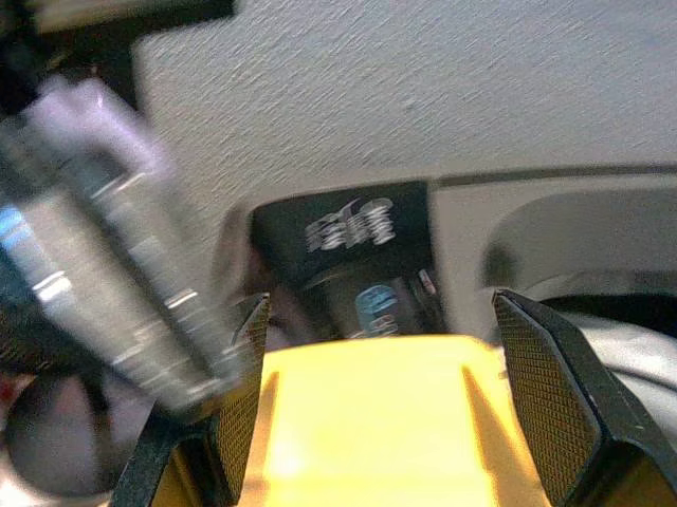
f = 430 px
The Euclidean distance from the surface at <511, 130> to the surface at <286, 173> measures 20.5 centimetres.
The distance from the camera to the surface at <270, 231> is 21.7 centimetres.
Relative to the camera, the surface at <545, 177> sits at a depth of 23.8 centimetres.
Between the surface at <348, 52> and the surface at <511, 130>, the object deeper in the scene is the surface at <511, 130>.
